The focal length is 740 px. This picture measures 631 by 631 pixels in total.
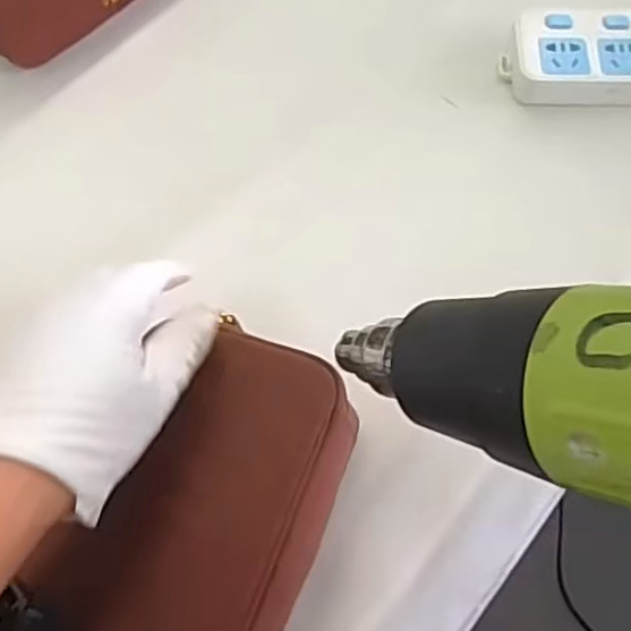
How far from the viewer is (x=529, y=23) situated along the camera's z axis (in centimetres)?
51.0

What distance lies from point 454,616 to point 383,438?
3.86 inches

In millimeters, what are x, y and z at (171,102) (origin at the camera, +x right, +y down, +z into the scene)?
(-108, -160, 552)

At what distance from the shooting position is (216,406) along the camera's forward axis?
36.8 cm

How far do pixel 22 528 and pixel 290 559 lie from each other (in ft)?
0.41

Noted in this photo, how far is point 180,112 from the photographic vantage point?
0.55 meters

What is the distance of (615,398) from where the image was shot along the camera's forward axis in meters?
0.21

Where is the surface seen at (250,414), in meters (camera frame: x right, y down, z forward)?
(-0.030, 0.047, 0.363)

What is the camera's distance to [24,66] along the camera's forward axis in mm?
551

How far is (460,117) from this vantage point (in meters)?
0.52

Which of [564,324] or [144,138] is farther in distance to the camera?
[144,138]

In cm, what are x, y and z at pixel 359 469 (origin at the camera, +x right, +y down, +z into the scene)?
(2.5, 8.4, 41.7)

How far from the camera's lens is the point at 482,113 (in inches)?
20.47

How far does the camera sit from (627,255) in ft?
1.52

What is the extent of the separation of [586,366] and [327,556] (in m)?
0.23

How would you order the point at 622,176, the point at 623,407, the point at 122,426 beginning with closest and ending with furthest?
the point at 623,407
the point at 122,426
the point at 622,176

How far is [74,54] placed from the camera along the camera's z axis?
56.5 centimetres

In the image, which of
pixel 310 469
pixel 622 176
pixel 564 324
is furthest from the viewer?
pixel 622 176

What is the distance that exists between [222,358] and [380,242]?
15.5cm

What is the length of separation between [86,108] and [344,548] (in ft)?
1.20

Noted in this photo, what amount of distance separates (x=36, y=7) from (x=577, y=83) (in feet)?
1.26

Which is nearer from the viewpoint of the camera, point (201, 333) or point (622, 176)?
point (201, 333)

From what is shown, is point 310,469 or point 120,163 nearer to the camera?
point 310,469
